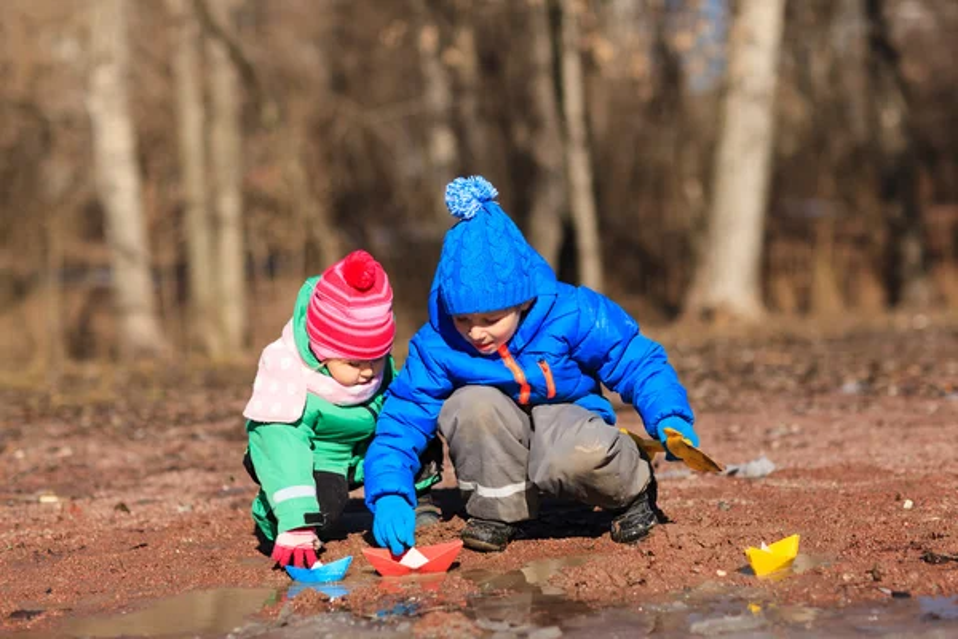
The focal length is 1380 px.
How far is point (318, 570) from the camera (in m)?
3.95
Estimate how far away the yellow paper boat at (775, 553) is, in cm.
374.8
